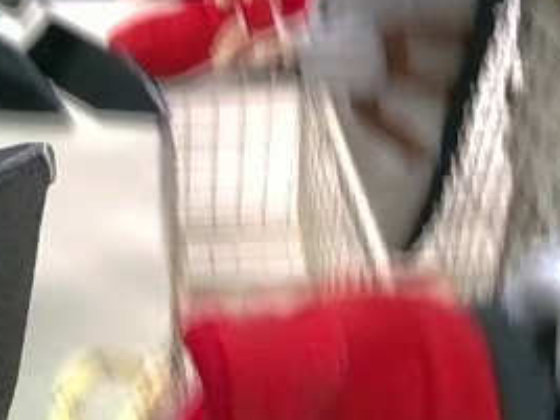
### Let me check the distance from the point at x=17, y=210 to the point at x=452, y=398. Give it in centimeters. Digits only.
8.4

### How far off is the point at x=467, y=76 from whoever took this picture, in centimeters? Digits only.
30.3

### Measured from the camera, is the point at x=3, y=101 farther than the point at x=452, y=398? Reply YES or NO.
YES

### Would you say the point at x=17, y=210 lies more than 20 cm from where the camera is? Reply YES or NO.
NO

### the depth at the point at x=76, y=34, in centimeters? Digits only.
31.4

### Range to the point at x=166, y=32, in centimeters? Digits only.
54.2

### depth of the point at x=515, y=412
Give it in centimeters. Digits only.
15.4

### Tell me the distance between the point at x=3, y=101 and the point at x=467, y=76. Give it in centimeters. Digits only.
16.7

